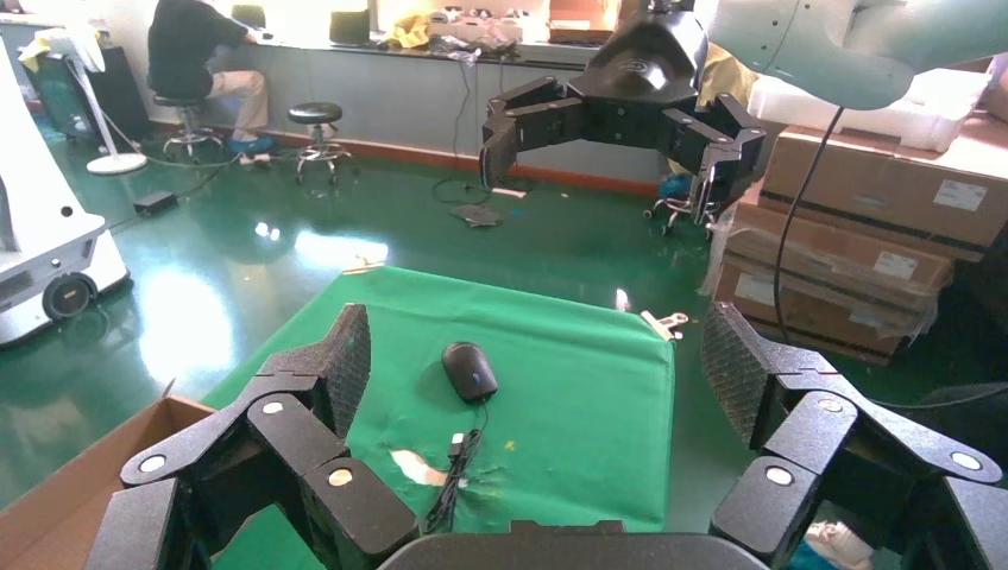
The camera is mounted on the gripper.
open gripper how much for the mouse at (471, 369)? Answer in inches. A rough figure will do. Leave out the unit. 2
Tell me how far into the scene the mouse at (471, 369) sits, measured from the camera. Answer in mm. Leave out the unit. 703
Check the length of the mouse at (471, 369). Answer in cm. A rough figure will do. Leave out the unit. 9
